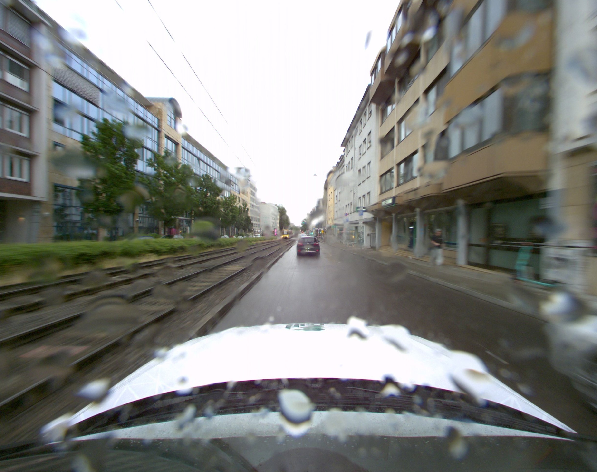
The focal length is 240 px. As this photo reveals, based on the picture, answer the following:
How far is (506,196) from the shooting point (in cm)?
738

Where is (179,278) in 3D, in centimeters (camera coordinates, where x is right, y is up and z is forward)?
(-398, -140, 800)

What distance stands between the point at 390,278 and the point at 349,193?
81.1ft

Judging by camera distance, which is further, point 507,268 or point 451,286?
point 507,268

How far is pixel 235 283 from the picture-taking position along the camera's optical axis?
7.40m

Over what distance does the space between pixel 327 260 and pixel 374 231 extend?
1155 centimetres

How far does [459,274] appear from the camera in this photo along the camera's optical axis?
7866 millimetres

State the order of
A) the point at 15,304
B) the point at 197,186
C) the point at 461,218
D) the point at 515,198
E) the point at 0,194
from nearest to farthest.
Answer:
1. the point at 15,304
2. the point at 515,198
3. the point at 461,218
4. the point at 0,194
5. the point at 197,186

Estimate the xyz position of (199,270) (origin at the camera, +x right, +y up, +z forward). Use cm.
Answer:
(-396, -135, 951)

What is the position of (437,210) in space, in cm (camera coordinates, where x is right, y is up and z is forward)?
(772, 139, 1306)

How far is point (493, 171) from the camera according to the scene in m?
6.70

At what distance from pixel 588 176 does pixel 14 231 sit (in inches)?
1196

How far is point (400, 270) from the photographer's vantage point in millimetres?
9710

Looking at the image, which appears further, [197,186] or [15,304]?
[197,186]

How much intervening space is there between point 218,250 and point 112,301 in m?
15.2

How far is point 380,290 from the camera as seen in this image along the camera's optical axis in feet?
21.2

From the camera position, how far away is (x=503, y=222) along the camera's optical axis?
7.72m

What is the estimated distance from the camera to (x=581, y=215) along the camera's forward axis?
535cm

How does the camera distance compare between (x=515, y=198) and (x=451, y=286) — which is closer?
(x=451, y=286)

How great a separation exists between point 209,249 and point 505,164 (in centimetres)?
2042

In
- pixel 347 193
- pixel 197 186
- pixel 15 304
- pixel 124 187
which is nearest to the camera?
pixel 15 304

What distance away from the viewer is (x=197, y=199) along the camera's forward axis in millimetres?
30710

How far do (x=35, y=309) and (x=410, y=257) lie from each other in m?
14.8
